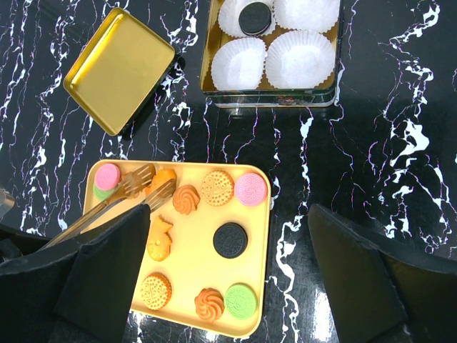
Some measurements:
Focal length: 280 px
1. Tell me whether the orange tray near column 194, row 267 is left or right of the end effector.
Left.
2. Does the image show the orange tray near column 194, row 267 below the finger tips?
Yes.
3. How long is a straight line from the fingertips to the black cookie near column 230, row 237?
~22.7 cm.
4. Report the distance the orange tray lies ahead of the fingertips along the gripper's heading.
~7.2 cm.
